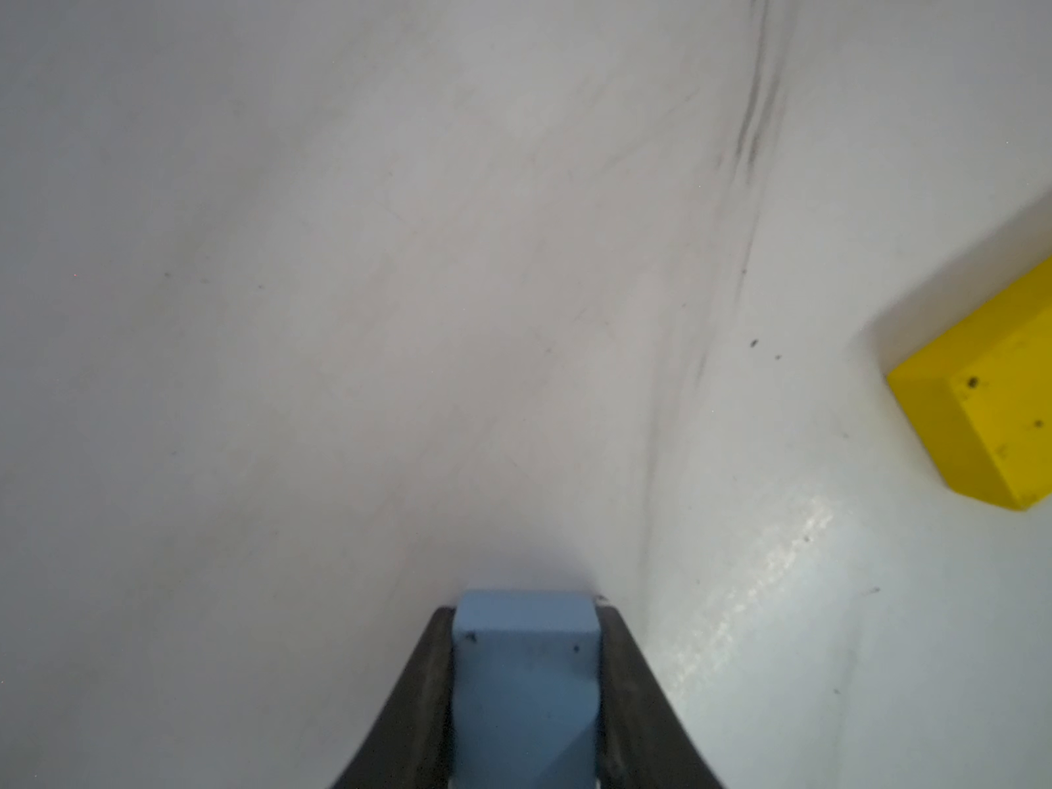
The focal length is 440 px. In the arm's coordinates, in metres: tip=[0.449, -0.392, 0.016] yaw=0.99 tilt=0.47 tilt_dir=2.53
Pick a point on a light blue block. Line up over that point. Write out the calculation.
Light blue block: at (527, 690)
Spot straight below the gripper: (526, 635)
Error right in the picture ≈ 0.000 m
Error up in the picture ≈ -0.004 m
Picture right, in the arm's axes = (cos(yaw), sin(yaw)) = (cos(0.99), sin(0.99)) = (0.549, 0.836)
Picture up, in the arm's axes = (-sin(yaw), cos(yaw)) = (-0.836, 0.549)
Move = error right × picture right + error up × picture up = 0.000 × (0.549, 0.836) + (-0.004) × (-0.836, 0.549) = (0.003, -0.002) m
Target = tip + move = (0.449, -0.392) + (0.003, -0.002) = (0.452, -0.394) m
Length of the move = √(0.003² + (-0.002)²) = 0.004 m
Lined up before the move (within 0.02 m)? 0.004 < 0.02, so yes
